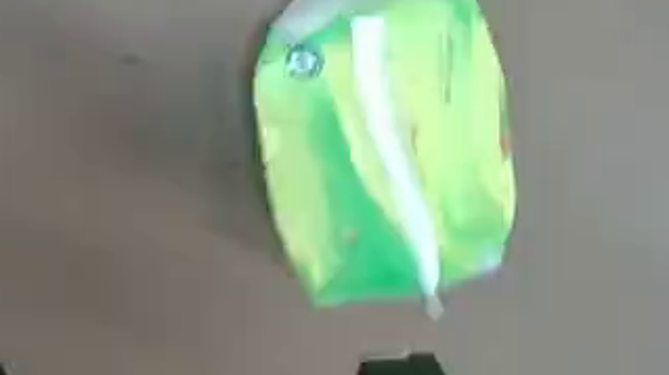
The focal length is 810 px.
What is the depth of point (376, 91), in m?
0.343
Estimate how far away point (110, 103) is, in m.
0.379
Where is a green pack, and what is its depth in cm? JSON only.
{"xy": [380, 89], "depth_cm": 34.3}
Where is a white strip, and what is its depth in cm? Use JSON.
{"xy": [365, 28], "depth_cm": 33.5}
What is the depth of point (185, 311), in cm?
40.9
